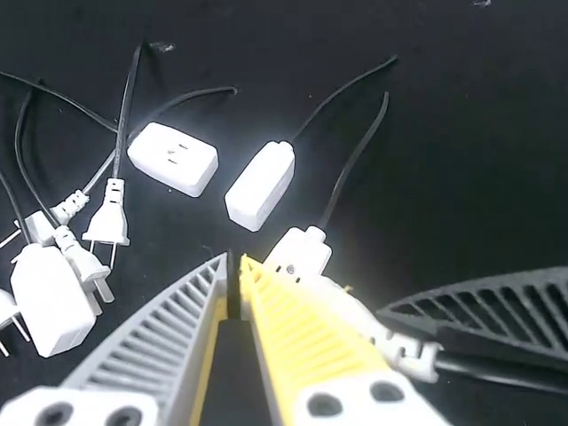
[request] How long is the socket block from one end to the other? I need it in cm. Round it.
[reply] 5cm
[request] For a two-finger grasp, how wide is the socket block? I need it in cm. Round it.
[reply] 3cm
